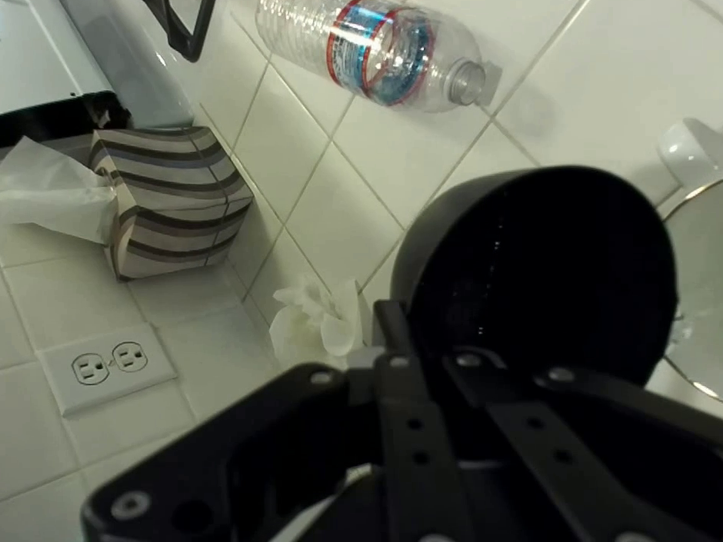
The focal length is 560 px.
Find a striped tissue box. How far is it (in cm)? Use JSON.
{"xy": [182, 191], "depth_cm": 55.3}
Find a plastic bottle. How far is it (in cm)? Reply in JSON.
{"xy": [394, 51], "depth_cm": 35.9}
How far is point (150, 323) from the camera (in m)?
0.586
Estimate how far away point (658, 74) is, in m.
0.302
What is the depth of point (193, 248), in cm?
60.3
